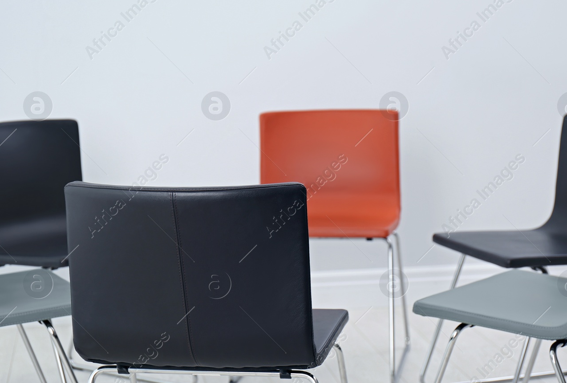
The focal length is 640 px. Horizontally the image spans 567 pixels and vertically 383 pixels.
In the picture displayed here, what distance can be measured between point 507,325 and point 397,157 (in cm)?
118

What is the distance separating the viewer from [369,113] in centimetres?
261

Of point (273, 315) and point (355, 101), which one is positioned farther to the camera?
point (355, 101)

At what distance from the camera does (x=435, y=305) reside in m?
1.59

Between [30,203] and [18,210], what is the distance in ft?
0.20

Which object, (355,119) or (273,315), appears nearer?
(273,315)

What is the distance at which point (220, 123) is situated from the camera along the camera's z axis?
2835mm

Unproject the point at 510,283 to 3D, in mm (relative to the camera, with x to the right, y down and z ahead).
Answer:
(643, 260, 1788)

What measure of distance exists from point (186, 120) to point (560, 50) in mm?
1759

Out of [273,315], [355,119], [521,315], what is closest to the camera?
[273,315]

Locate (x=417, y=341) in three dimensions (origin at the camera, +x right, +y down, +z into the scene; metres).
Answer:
(0.54, 0.60, 2.56)

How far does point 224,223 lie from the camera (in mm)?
1118

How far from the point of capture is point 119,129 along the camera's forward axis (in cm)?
279

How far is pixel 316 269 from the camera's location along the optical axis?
3004mm

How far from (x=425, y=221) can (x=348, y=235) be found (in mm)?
903

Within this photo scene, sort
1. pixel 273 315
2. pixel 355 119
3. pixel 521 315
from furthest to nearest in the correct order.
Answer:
1. pixel 355 119
2. pixel 521 315
3. pixel 273 315

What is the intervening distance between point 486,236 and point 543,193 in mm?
973

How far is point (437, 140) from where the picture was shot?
2946mm

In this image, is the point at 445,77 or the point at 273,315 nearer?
the point at 273,315

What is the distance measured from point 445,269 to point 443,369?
1.50 metres

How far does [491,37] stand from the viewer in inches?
115

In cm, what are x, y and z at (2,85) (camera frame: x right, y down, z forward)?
(-117, -44, 270)

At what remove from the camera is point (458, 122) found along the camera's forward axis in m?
2.94
